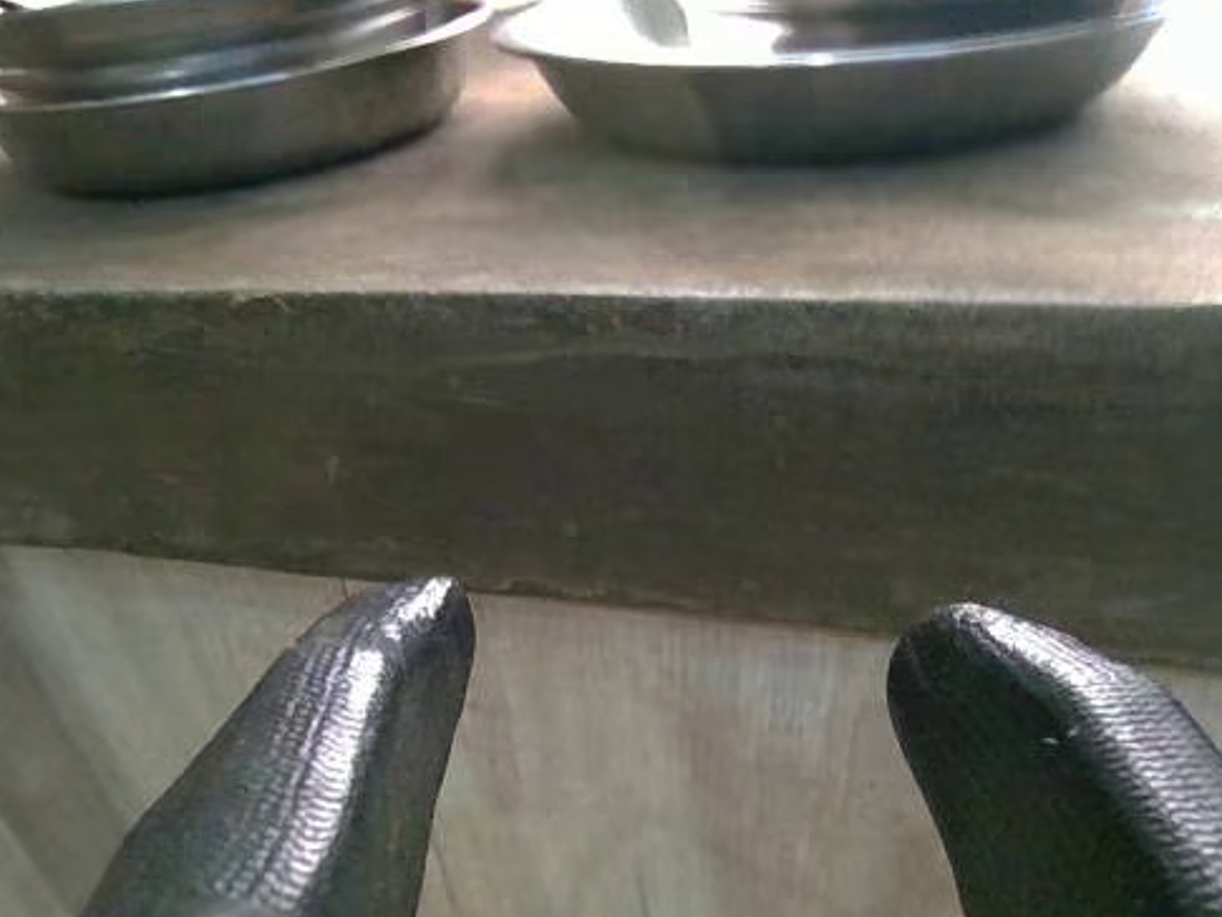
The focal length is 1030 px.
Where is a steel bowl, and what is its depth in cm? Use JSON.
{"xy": [263, 127], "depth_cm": 28.3}
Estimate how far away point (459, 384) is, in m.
0.22
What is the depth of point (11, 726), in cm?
38.4
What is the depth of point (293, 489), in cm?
25.0
